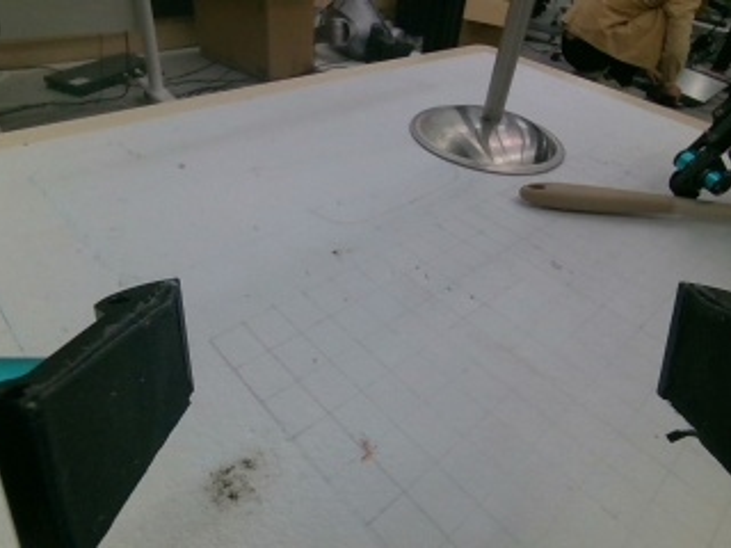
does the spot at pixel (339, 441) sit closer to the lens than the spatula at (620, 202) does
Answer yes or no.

Yes.

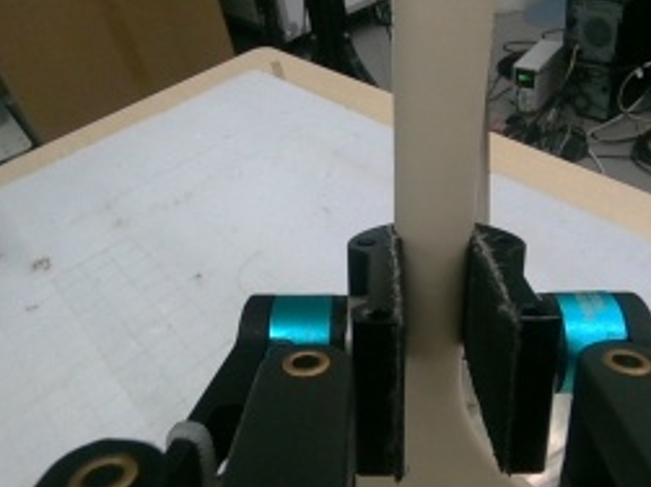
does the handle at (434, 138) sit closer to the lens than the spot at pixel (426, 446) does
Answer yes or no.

Yes.

